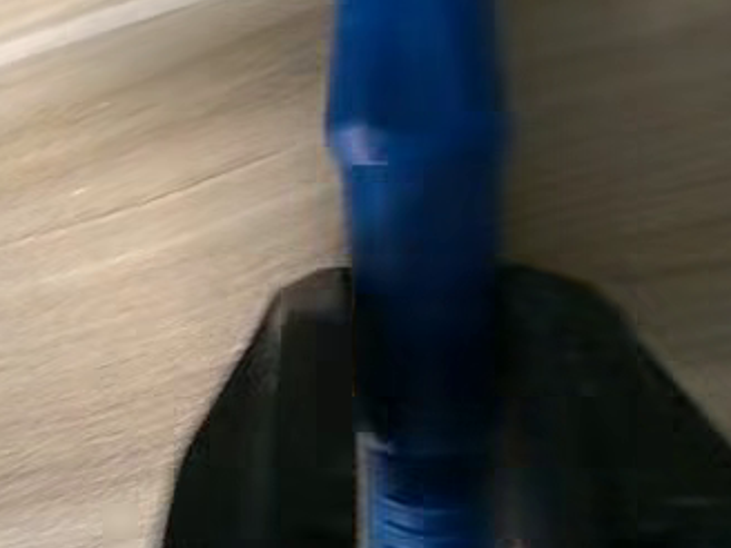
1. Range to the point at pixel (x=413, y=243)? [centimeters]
9.1
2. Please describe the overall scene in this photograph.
A blurred, elongated blue object extends vertically through the view, with dark gripper fingers on either side of its lower part. Behind it is a light brown surface with a wood-like grain, which appears brighter on the left and more shaded on the right.
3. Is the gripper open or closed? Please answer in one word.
Closed
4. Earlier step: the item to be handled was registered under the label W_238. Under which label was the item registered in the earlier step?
The item was registered under the label W_238.
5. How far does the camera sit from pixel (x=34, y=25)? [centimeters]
12.1
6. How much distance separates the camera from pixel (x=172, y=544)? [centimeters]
6.8
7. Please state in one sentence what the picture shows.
The picture shows a long blue object between the dark fingers of a gripper, above a light brown, wood-like surface.
